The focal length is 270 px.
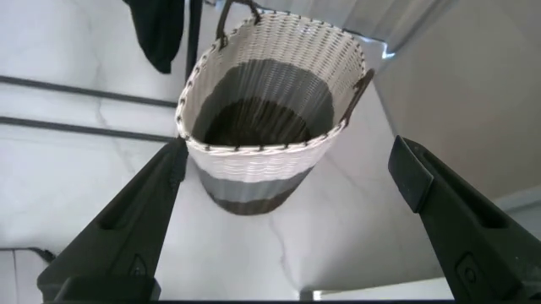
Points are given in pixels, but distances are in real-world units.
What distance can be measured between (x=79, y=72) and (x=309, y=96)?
2.546 ft

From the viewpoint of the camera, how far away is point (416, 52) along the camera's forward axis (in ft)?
3.95

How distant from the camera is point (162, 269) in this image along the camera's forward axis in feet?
2.35

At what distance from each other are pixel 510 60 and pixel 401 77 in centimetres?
42.3

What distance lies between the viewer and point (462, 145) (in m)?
0.97

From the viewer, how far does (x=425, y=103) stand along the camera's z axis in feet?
3.70

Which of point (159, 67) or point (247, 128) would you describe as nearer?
point (159, 67)

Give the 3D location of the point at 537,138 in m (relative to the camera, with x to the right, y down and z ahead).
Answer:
(0.781, -0.040, 0.782)

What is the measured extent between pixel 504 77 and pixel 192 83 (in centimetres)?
99.9

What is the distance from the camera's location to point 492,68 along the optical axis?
3.008ft

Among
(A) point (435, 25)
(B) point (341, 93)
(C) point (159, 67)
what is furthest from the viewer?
(A) point (435, 25)

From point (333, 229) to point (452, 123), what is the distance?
0.61 m

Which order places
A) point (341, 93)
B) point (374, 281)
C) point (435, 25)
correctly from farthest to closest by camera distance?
point (435, 25)
point (374, 281)
point (341, 93)

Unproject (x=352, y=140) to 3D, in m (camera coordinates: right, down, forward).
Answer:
(0.346, -0.049, 1.126)

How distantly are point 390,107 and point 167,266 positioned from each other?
3.742ft

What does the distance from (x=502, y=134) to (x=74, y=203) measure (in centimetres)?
129.4

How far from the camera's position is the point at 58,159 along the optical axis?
2.525ft

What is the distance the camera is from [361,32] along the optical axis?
1.48m

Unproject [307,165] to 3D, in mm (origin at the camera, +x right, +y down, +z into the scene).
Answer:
(81, 26, 570)

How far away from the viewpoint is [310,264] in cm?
83.9

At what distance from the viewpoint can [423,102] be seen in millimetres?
1136

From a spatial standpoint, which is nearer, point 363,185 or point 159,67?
point 159,67

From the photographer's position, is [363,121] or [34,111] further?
[363,121]
